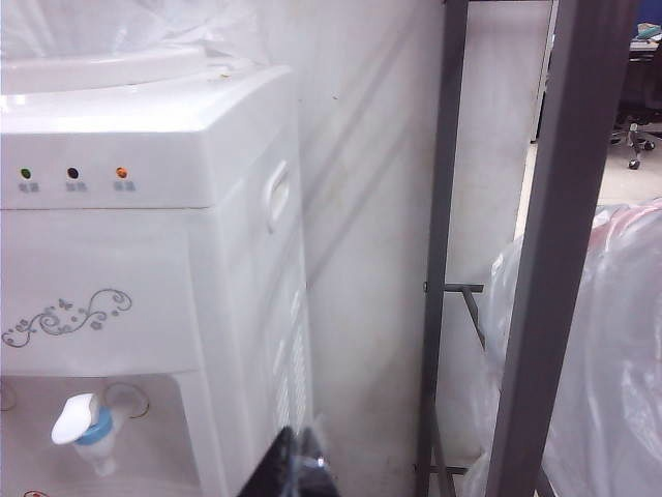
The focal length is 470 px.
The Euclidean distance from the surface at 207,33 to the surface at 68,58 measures 10.6 cm.
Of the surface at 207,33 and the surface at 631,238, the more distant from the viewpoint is the surface at 207,33.
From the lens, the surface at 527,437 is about 22.2 cm away.
